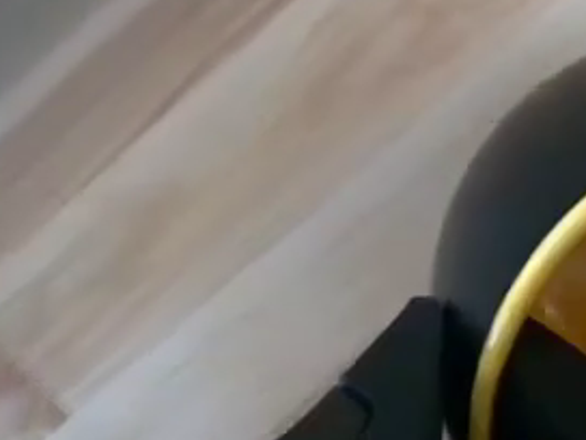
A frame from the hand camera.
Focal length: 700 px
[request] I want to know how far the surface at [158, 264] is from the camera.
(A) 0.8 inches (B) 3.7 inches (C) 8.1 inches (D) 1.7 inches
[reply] C
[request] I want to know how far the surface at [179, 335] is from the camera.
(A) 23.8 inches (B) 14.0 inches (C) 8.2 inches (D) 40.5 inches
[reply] C
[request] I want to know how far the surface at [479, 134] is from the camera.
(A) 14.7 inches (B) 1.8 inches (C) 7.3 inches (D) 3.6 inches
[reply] C
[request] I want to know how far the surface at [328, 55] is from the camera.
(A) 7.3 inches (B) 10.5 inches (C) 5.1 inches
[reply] A
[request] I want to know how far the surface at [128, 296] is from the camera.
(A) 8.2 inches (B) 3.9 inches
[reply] A
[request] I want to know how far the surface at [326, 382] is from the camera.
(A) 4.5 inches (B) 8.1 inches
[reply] B
